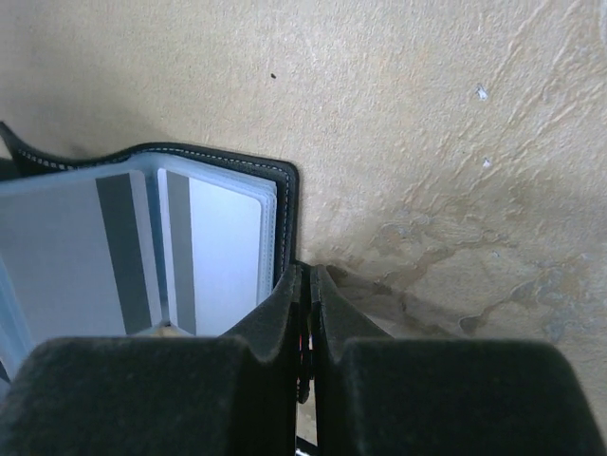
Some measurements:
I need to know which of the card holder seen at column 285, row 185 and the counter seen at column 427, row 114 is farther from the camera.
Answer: the card holder
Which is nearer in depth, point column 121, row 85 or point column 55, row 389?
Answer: point column 55, row 389
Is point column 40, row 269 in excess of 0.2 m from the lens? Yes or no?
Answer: no
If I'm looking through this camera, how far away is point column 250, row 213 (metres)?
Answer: 0.150 m
